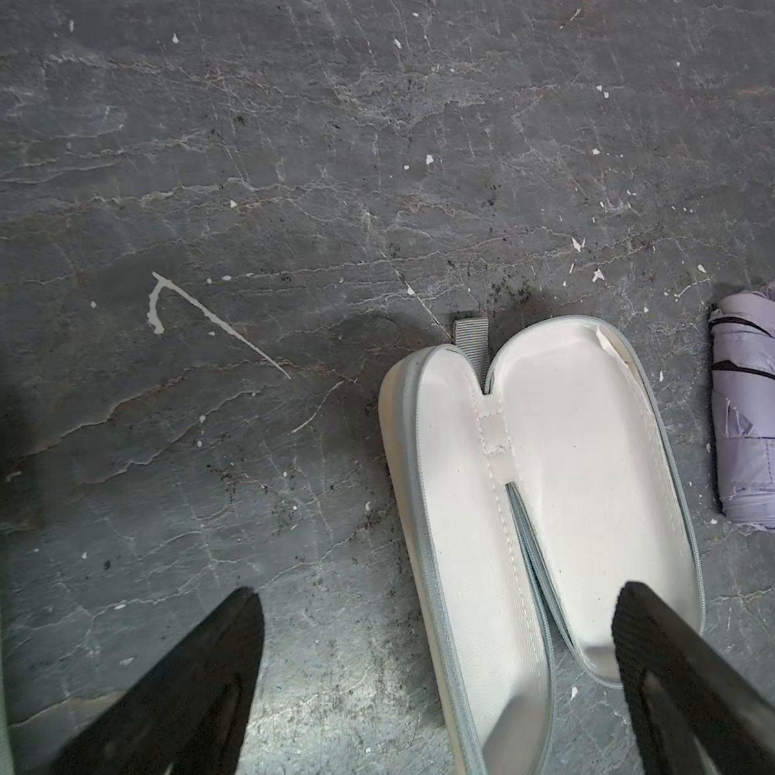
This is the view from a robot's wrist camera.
<question>How far is the lavender fabric umbrella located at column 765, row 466 in front of your fingers, counting only the gripper's forward direction?</question>
<answer>16.3 centimetres</answer>
<question>Where does the lavender fabric umbrella sit, left or right, with respect to the gripper?</question>
<answer>right</answer>
